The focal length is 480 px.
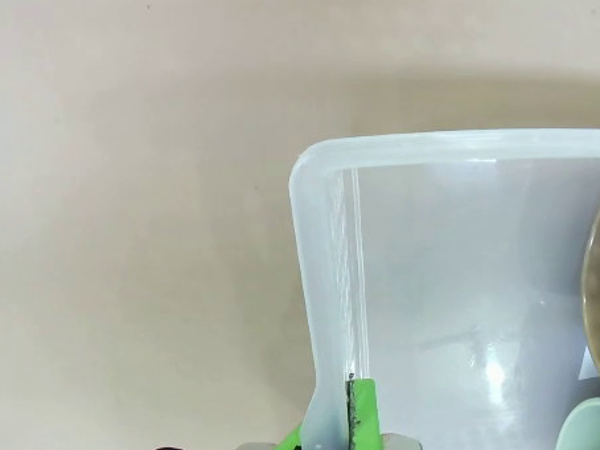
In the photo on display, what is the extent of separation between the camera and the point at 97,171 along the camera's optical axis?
8.26 inches

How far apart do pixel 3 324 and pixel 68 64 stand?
0.16 metres

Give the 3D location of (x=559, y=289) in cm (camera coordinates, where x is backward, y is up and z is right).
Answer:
(-19.2, -2.7, 11.6)

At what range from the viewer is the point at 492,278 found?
19.6cm

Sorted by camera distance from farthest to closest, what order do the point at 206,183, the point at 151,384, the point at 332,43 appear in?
the point at 151,384, the point at 206,183, the point at 332,43

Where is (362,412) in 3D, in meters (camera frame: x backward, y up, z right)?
(-0.123, -0.051, 0.017)

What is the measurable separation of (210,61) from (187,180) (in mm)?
52

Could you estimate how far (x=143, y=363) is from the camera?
24.0 centimetres

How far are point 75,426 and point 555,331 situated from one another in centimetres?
28.7

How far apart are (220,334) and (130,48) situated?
138 millimetres

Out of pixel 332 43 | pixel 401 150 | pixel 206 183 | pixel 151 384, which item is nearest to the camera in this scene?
pixel 401 150

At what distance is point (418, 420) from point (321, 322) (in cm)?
13.7

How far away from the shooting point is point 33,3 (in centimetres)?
18.7

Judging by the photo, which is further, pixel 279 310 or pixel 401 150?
pixel 279 310

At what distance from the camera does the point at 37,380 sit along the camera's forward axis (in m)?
0.26

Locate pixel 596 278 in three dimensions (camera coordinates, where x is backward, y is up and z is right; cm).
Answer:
(-16.9, -2.0, 12.2)

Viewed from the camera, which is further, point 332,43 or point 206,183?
point 206,183

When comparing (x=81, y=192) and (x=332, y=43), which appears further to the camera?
(x=81, y=192)

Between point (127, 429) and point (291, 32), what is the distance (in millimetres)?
236

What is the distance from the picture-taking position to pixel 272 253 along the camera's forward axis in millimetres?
207

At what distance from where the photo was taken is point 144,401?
24.9 cm

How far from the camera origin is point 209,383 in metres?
0.24

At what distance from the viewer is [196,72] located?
0.19m
